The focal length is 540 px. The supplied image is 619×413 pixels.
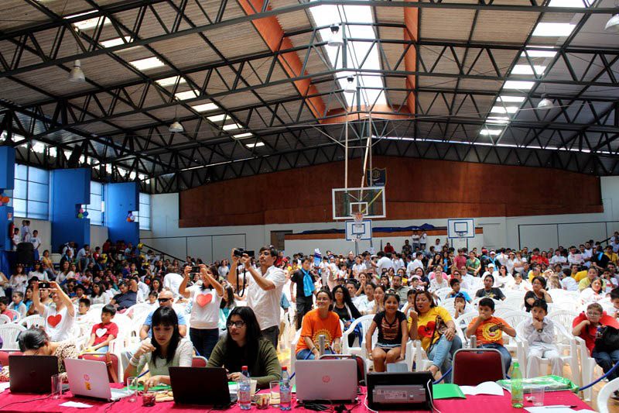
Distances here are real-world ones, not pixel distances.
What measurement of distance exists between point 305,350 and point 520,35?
1004cm

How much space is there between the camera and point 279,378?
399 centimetres

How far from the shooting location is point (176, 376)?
3.38 metres

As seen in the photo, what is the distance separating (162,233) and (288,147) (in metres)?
8.29

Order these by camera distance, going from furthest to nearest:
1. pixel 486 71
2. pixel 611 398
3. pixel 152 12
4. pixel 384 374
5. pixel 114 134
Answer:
pixel 114 134
pixel 486 71
pixel 152 12
pixel 611 398
pixel 384 374

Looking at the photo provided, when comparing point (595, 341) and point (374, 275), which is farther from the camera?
point (374, 275)

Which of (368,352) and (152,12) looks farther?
(152,12)

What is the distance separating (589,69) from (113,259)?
1774 centimetres

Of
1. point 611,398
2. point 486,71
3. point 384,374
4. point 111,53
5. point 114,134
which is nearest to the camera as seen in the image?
point 384,374

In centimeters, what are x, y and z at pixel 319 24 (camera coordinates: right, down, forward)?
(26, -485, 1443)

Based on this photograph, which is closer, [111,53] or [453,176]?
[111,53]

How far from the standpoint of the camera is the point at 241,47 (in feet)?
46.7

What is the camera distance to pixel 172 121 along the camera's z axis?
19.9 metres

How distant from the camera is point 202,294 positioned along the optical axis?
6156 millimetres

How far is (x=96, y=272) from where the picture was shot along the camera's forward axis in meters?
17.0

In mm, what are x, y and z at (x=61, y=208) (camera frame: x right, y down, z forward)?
(-9061, 85, 19750)

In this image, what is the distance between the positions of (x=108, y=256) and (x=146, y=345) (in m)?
18.7

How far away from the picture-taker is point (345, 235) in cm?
2380

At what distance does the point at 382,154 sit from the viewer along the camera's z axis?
27.4 m

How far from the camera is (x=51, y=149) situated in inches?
803

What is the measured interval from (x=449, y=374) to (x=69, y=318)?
482 centimetres

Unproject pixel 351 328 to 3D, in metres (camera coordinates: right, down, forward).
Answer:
(0.53, 1.55, 6.85)

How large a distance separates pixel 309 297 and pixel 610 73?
9.45 meters
